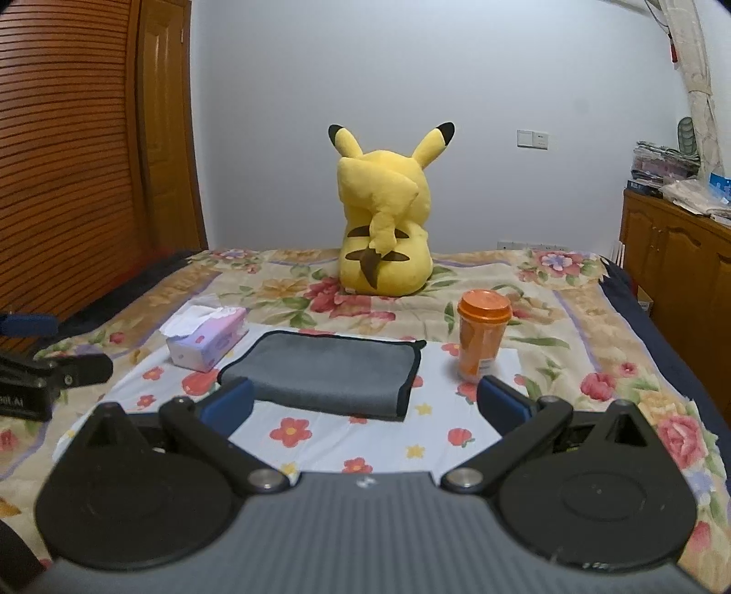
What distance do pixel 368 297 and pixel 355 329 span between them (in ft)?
0.42

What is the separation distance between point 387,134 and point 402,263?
3.658 ft

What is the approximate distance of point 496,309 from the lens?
17.64 inches

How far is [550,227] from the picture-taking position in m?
1.63

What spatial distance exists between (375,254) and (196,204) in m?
1.65

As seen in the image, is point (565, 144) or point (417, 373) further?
point (565, 144)

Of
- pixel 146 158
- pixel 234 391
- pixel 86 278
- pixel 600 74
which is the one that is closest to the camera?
pixel 234 391

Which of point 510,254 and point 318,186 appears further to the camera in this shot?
point 318,186

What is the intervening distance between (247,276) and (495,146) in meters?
1.35

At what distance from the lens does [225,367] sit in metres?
0.51

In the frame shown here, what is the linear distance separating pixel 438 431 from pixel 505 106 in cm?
164.3

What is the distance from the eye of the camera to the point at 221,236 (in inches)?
80.83

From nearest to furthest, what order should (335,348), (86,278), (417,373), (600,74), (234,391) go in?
1. (234,391)
2. (417,373)
3. (335,348)
4. (86,278)
5. (600,74)

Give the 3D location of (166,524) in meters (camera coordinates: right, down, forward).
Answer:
(-0.032, 0.036, 0.038)

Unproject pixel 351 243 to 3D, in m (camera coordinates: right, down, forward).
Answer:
(-0.043, -0.141, 0.840)

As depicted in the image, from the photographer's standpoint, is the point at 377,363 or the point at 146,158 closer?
the point at 377,363

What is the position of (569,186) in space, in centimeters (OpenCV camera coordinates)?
(107.4, -60.8, 150.6)

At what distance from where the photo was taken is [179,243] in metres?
1.79

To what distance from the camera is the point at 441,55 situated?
136.5 cm

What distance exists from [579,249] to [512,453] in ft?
6.50

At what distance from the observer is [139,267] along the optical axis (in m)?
0.92

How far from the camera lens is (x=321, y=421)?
1.459ft

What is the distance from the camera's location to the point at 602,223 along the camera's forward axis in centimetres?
153.2
